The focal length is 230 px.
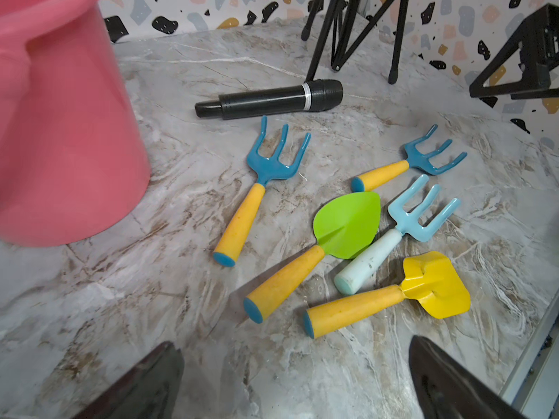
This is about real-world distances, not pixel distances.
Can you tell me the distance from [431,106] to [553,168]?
0.244 m

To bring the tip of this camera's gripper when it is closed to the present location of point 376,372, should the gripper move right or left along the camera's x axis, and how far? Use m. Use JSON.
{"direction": "right", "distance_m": 0.086}

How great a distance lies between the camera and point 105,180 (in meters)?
0.223

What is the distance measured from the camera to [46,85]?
15.0cm

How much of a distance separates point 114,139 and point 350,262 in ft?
0.825

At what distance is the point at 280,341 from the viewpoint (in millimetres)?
220

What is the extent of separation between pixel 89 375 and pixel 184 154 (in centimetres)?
23.5

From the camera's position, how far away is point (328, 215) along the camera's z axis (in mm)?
294

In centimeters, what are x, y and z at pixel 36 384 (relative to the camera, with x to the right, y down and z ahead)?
(-18.7, 12.7, 19.1)

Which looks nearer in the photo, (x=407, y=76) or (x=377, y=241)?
(x=377, y=241)

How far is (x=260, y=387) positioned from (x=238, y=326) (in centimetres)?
5.1

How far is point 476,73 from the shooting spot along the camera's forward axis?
21.78 inches

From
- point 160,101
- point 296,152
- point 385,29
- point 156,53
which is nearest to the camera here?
point 296,152

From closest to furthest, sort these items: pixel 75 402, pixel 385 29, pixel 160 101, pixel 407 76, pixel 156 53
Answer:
pixel 75 402
pixel 160 101
pixel 156 53
pixel 407 76
pixel 385 29

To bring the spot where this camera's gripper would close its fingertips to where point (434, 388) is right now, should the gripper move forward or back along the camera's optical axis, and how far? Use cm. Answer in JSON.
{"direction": "back", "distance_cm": 2.1}

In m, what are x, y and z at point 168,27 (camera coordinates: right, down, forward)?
(-0.221, -0.344, 0.504)

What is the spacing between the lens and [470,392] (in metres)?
0.059

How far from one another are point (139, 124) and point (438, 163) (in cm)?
46.1

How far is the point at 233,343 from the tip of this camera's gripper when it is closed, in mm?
146

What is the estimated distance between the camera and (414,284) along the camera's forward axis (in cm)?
23.5

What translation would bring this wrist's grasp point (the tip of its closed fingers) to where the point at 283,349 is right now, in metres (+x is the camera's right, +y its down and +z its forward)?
(-0.003, 0.069, 0.124)

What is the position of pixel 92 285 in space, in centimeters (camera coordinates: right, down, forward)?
(-17.5, 6.7, 23.2)

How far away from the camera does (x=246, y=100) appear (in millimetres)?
360

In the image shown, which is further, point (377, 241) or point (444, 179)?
point (444, 179)

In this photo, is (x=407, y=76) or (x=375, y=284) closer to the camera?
(x=375, y=284)

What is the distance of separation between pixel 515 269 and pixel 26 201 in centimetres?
50.8

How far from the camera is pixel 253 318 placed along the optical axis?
0.676 feet
